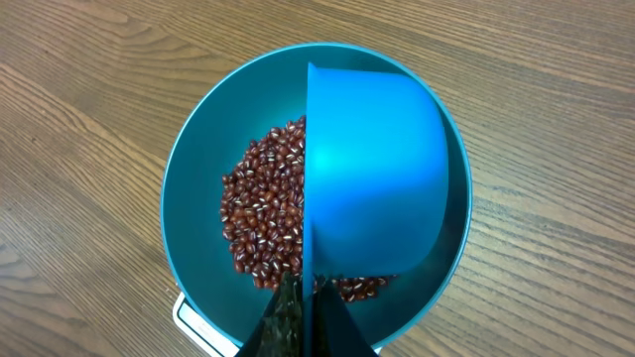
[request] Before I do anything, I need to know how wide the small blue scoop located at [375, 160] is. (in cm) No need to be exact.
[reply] That'd be about 5 centimetres.
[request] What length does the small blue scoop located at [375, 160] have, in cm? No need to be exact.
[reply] About 7 centimetres, I think.
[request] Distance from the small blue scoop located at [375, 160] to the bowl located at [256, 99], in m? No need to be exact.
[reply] ~0.14 metres
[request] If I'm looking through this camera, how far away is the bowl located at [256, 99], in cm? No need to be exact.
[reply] 21 centimetres.
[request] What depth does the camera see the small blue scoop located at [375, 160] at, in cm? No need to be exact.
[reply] It's 10 centimetres away.
